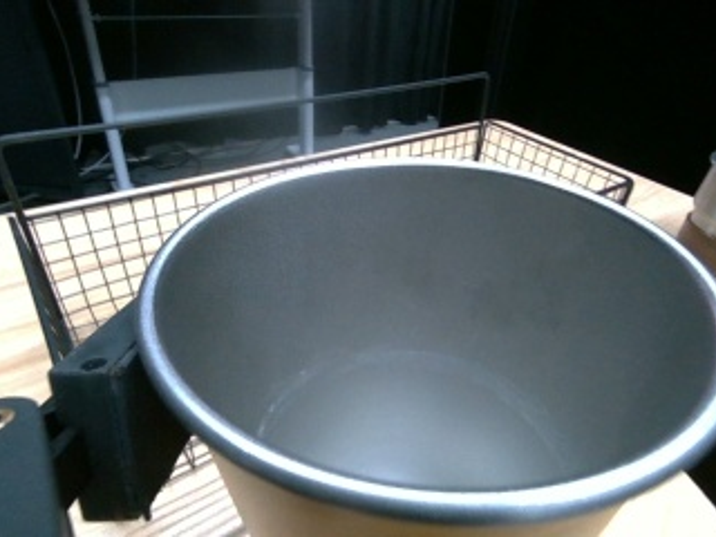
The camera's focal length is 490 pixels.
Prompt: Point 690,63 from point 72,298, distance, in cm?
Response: My estimate is 130.2 cm.

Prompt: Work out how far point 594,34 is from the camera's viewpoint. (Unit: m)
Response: Approximately 1.267 m.

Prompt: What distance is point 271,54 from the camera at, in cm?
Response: Estimated at 196.9 cm.

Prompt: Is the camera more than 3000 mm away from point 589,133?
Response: Nope

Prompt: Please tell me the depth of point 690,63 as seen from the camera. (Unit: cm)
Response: Around 108.2 cm.

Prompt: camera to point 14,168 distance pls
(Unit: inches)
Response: 57.9 in or so.

